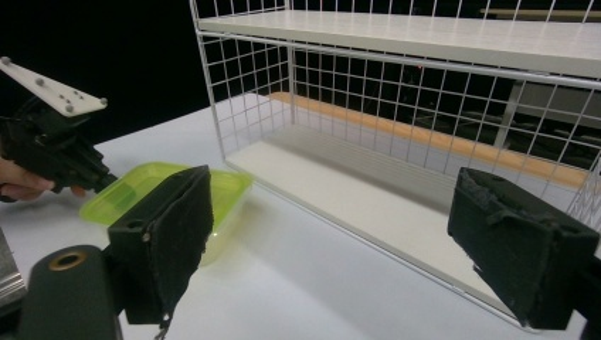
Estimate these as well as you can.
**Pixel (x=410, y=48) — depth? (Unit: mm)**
Looks like 230 mm.

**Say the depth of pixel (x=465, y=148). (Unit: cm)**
It's about 43.0 cm away.

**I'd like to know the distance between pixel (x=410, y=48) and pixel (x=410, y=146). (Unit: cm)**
Close to 23.9 cm.

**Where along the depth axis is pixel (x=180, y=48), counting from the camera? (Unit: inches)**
The camera is 34.3 in from pixel (x=180, y=48).

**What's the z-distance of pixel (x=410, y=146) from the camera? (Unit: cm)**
The camera is 44.8 cm from pixel (x=410, y=146).

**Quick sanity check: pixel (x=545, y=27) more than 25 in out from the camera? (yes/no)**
No

